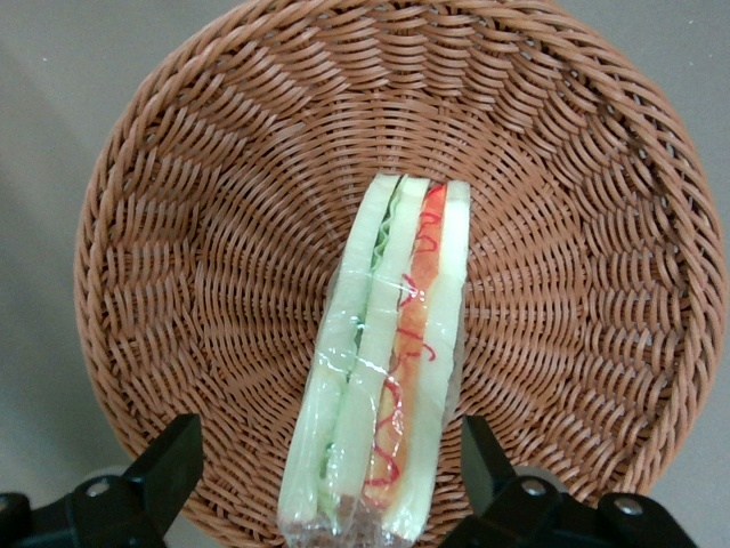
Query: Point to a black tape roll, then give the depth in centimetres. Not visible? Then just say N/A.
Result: N/A
Query: After a 5cm push forward along its pointing axis, is the end effector still shy of the basket at pixel x=205, y=263? Not visible? Then just say N/A.
Result: Yes
